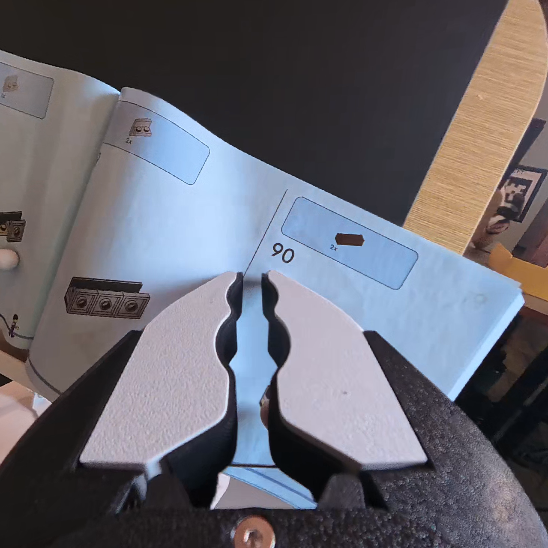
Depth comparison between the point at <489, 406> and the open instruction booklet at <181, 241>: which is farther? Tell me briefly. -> The point at <489, 406> is the farther one.
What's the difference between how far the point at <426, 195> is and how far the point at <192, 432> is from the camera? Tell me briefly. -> Roughly 2.9 inches farther from the camera.
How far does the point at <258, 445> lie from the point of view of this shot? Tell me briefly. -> Depth: 5.5 inches.
